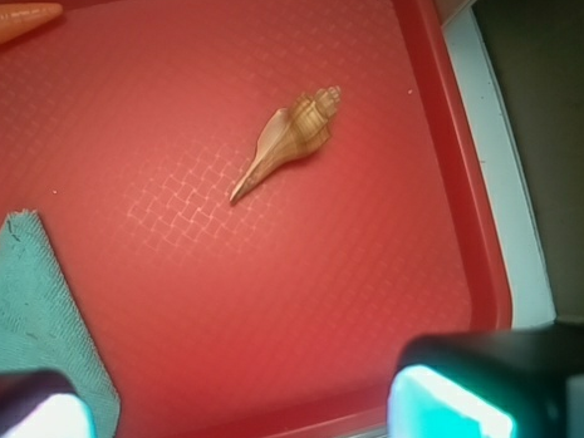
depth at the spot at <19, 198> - 24 centimetres
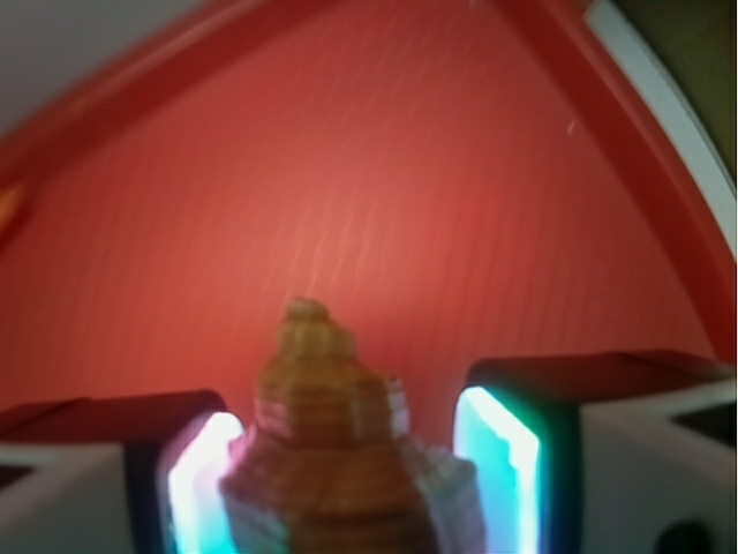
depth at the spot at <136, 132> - 16 centimetres
